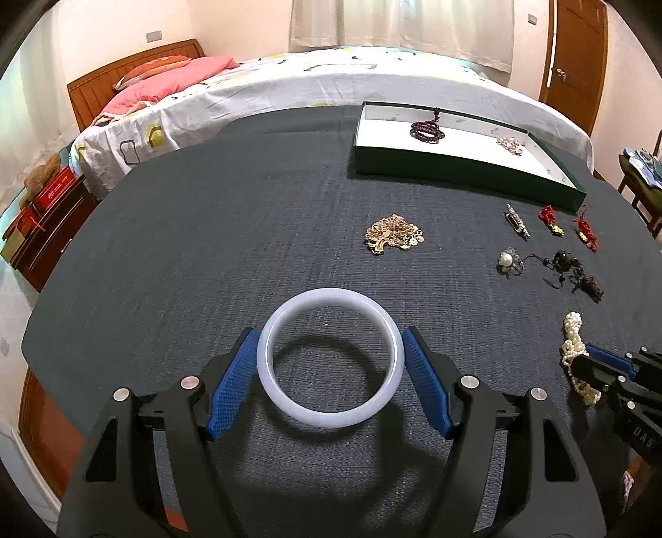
depth excess of point (x=327, y=221) over point (x=360, y=426): 10.4cm
more distant of point (x=383, y=55) / point (x=251, y=160): Point (x=383, y=55)
measured distance point (x=281, y=454) to point (x=251, y=160): 33.1cm
sensor-to-point (x=153, y=346) distance: 15.3cm
point (x=360, y=426) to point (x=153, y=346) dist: 15.8cm
